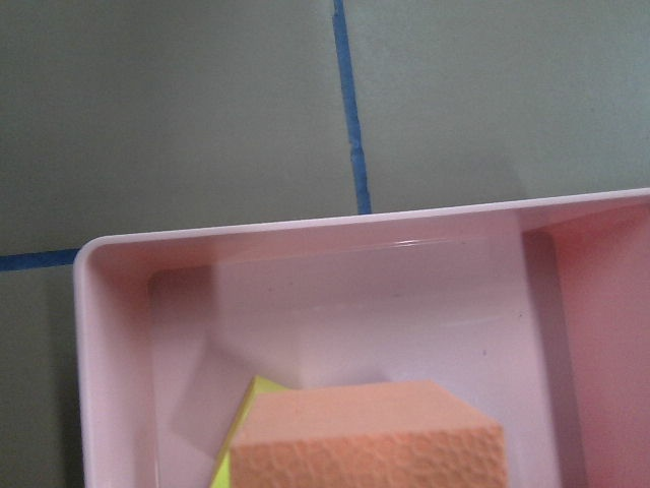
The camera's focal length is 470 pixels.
the surface at column 506, row 16 depth from viewpoint (inches): 15
spatial distance the surface at column 478, row 353 to the surface at column 517, row 35 (inches): 10
the surface at column 478, row 353 distance from lens (inches): 14
dist the surface at column 461, row 341 to the surface at column 19, row 325 (inches): 12
distant one of the surface at column 19, row 325, the surface at column 517, row 35: surface at column 517, row 35
the surface at column 615, row 264 observed depth (inches): 13
depth of the surface at column 247, row 143 (inches): 14
